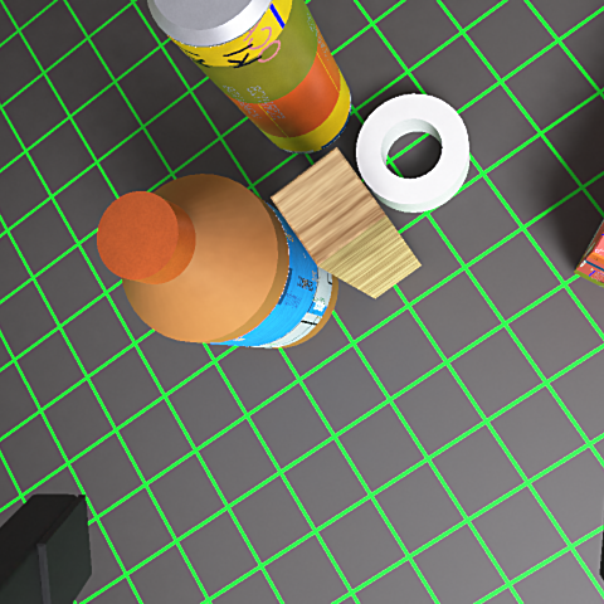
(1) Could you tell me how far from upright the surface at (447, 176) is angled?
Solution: 89°
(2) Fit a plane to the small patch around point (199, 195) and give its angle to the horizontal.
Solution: 54°
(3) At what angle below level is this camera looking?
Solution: 73°
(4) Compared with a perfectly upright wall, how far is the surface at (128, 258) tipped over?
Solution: 90°
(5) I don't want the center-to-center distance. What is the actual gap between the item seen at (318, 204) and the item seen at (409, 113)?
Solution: 0.6cm
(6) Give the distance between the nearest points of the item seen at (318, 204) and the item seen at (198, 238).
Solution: 0.7cm
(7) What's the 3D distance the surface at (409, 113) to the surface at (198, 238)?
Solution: 15.4cm
